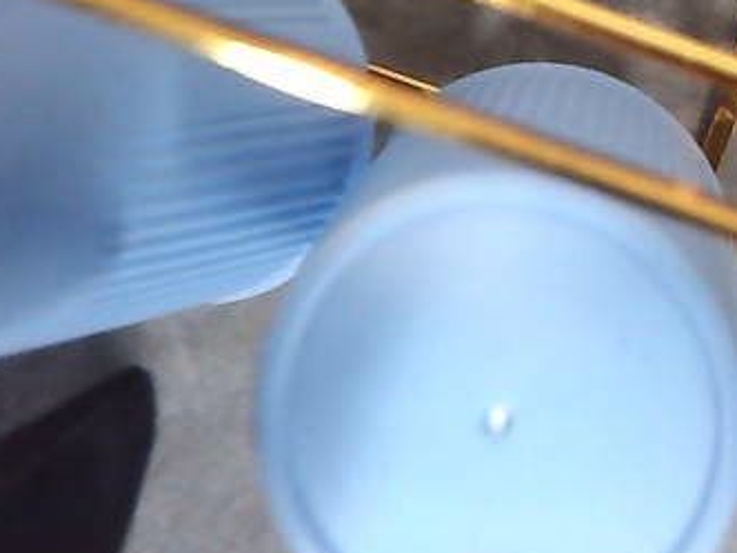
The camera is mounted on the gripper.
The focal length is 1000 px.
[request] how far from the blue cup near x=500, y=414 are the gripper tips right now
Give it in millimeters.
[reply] 15
